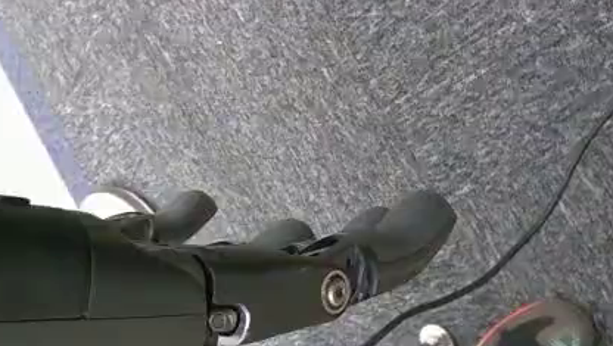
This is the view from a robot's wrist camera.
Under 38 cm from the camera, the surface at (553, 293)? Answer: No.
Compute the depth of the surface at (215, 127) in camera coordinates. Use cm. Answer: The depth is 96.4 cm.
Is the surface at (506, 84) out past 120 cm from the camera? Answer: No.
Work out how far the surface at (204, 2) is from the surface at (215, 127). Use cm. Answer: ~18.8 cm
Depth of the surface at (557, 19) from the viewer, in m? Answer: The camera is 0.588 m from the surface at (557, 19).
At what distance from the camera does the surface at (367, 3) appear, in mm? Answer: Estimated at 713 mm.
